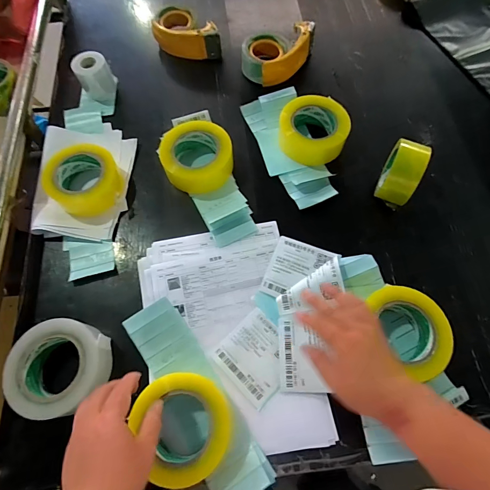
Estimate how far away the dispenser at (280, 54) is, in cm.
67.4
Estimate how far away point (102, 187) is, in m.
0.535
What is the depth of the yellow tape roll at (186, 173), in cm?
57.7
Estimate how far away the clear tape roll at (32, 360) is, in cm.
44.9
